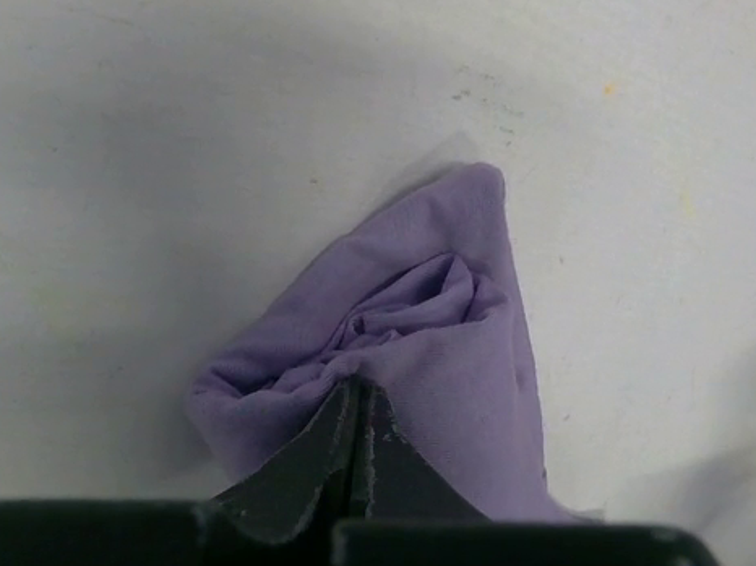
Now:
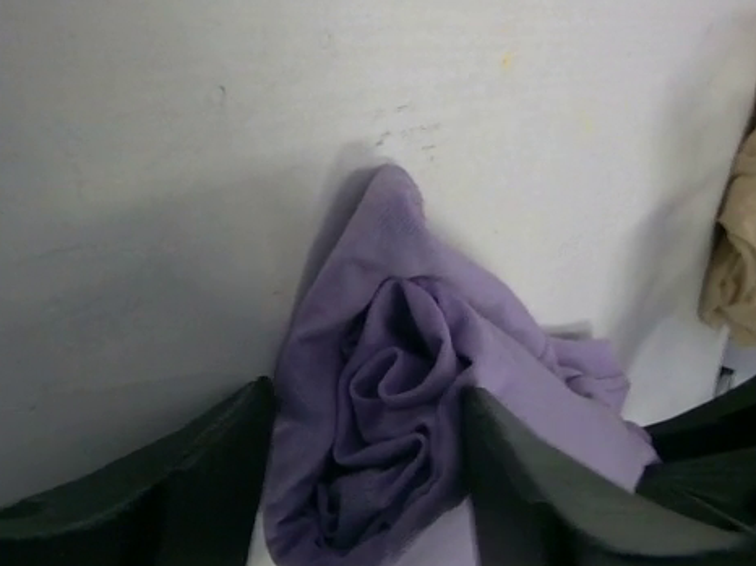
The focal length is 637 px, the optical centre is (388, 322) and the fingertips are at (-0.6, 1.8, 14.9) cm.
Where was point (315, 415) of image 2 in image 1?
[308, 312]
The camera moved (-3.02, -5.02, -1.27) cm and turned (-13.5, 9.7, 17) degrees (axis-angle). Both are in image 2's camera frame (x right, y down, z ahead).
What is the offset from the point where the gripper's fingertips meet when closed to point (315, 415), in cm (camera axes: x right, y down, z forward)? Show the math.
In image 1: (308, 312)
Lens distortion: small
Without the rotation = (308, 312) rotated by (13.5, -9.7, -17) degrees = (170, 200)
Disparity in y = 200 − 415 = -215 px
Pixels from centre = 200 − 322 = -122 px
Depth = (focal length × move down − pixels from centre × move ahead) ÷ disparity = (637 × (-5.02) − (-122) × (-1.27)) ÷ (-215) = (-3197.74 − 154.94) ÷ (-215) = -3352.68 ÷ (-215) = 15.6 cm
Right of the camera = (x − centre x) × depth ÷ focal length = (315 − 388) × 15.6 ÷ 637 = -1.8 cm
Down from the camera = (y − centre y) × depth ÷ focal length = (415 − 322) × 15.6 ÷ 637 = 2.3 cm
From the fingertips = (right, down, depth) − fingertips = (-1.8, 2.3, 15.6) − (-0.6, 1.8, 14.9) = (-1.2, 0.5, 0.7) cm
Between the fingers? yes
